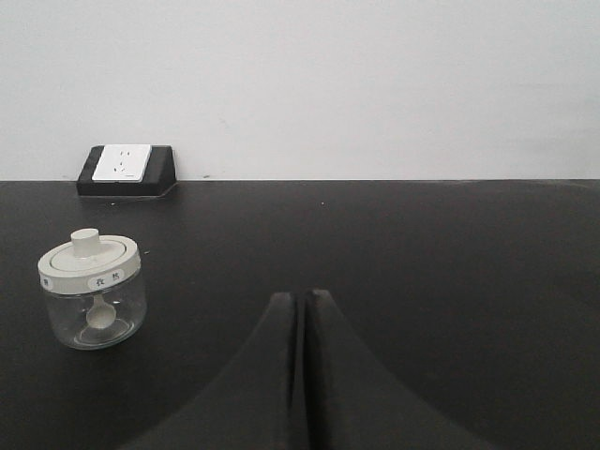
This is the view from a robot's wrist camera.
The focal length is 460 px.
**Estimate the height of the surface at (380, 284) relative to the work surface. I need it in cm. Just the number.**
0.0

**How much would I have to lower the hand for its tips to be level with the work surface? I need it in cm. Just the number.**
19.8

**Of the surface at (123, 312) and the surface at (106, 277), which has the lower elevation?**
surface at (123, 312)

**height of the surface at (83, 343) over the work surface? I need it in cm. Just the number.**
1.7

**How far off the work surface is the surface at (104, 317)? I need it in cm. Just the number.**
4.2

